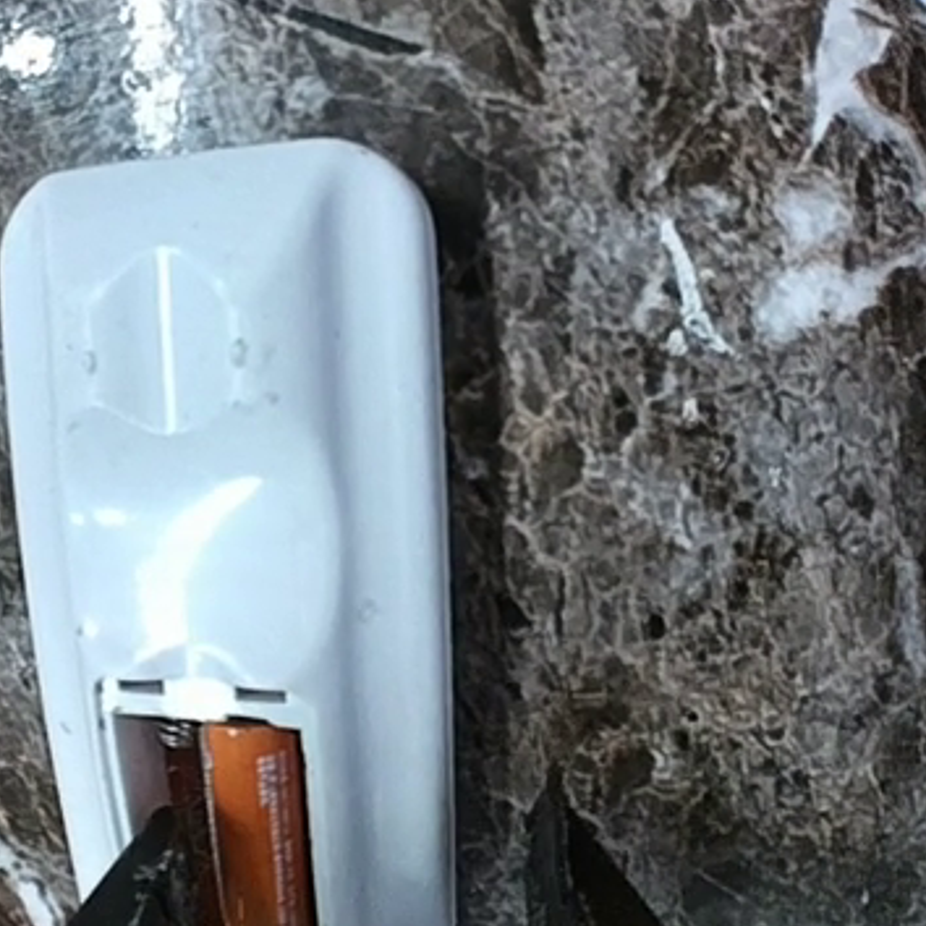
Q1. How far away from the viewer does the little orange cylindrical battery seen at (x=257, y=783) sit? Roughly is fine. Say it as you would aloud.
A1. Eighty-eight millimetres

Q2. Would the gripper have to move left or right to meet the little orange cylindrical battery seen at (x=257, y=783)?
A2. Left

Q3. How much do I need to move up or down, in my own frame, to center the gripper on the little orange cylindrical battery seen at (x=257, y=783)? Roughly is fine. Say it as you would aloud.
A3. Twelve millimetres up

